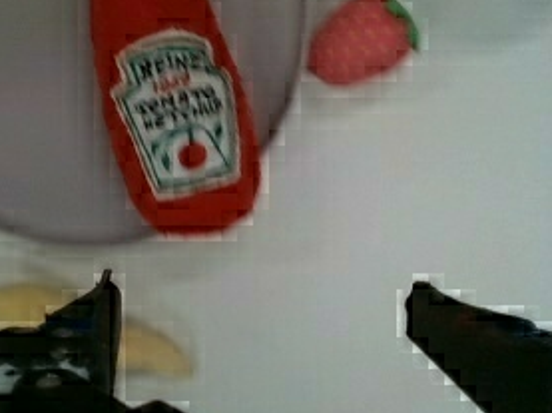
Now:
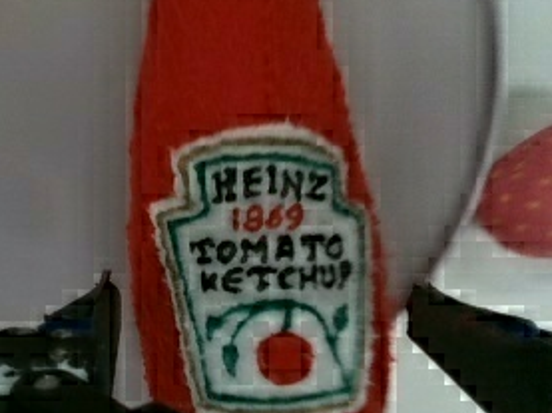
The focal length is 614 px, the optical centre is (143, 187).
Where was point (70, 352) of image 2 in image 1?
on the gripper
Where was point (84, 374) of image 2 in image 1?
on the gripper
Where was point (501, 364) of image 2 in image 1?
on the gripper
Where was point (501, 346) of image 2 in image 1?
on the gripper
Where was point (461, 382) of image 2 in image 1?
on the gripper
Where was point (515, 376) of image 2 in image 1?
on the gripper
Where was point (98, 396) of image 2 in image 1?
on the gripper
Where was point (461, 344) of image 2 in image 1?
on the gripper
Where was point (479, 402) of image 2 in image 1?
on the gripper
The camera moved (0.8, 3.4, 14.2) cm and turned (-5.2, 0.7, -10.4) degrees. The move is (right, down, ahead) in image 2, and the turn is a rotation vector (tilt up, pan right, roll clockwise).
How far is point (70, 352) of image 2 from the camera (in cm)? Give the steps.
In image 1: it moves with the camera, so can't triangulate
Estimated depth ≈ 11.5 cm
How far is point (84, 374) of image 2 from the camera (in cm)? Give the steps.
In image 1: it moves with the camera, so can't triangulate
Estimated depth ≈ 10.9 cm
